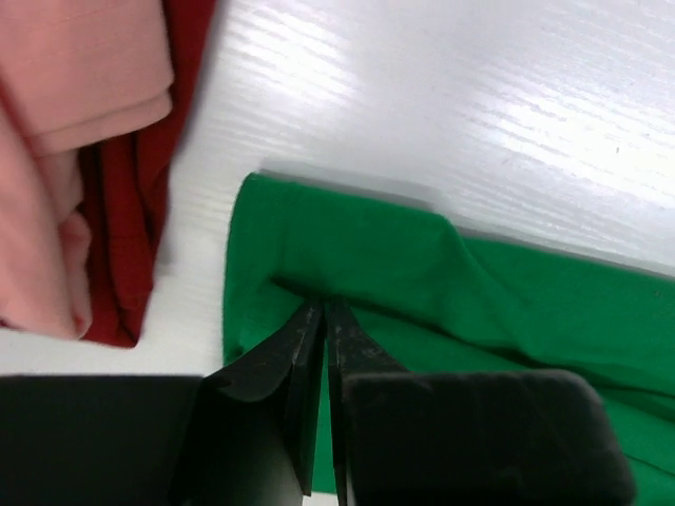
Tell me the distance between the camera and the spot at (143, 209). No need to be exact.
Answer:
16 centimeters
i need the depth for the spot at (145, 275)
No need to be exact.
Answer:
16 centimeters
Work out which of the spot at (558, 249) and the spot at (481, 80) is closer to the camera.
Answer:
the spot at (481, 80)
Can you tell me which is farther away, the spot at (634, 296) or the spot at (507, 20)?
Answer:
the spot at (634, 296)
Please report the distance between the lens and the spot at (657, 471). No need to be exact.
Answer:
18 centimeters
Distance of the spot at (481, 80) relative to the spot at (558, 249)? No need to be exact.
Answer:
7 centimeters
